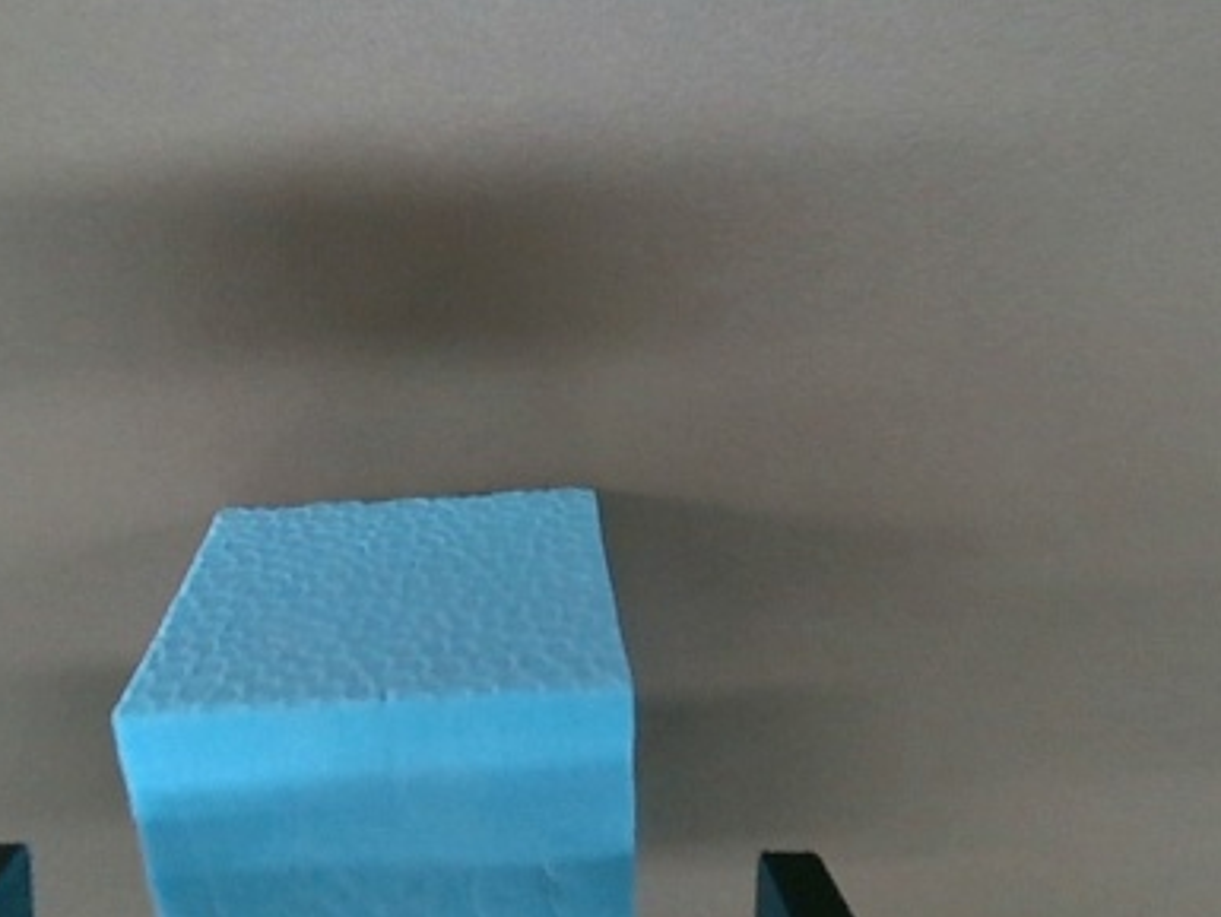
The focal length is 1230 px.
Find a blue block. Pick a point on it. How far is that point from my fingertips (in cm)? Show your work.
Where the fingertips would meet: at (398, 875), depth ~ 16.4 cm
Blue block: at (378, 712), depth ~ 13.5 cm
Ahead = object depth - fingertip depth = 13.5 - 16.4 = -2.9 cm
Right of the fingertips ~ 0.0 cm
Down from the fingertips ~ -2.9 cm
Distance = sqrt(ahead**2 + right**2 + down**2) = sqrt((-2.9)**2 + 0.0**2 + (-2.9)**2) = 4.1 cm
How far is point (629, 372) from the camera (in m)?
0.18
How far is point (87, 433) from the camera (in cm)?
18.8
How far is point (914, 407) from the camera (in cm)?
18.4
